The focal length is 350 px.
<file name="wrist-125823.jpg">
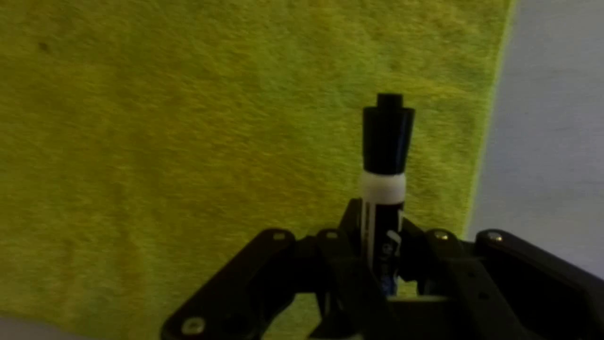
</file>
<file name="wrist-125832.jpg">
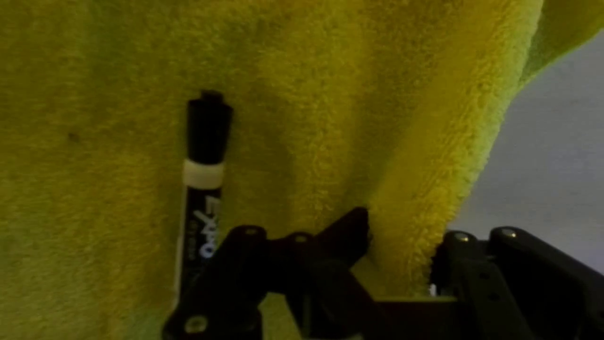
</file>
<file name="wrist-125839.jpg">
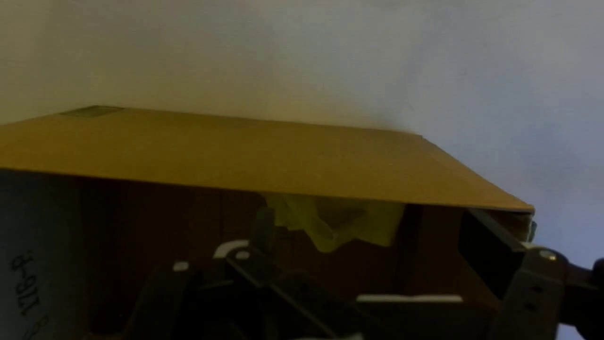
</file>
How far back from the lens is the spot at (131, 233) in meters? about 0.477 meters
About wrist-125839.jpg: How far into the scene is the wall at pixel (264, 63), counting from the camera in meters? about 0.465 meters
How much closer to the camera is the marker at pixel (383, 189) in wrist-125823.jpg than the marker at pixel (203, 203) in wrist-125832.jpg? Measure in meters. 0.026 meters
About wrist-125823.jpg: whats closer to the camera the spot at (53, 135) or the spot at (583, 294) the spot at (583, 294)
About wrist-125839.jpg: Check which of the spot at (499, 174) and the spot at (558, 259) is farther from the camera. the spot at (499, 174)
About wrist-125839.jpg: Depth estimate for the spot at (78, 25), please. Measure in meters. about 0.457 meters
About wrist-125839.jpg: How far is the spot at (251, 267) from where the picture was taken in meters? about 0.108 meters
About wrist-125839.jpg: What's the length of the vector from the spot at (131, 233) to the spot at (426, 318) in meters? about 0.474 meters
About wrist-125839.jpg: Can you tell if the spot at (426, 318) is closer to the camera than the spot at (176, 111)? yes
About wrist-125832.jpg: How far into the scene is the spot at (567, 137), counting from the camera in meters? about 0.168 meters
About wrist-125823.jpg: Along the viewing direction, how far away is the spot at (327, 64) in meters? about 0.167 meters
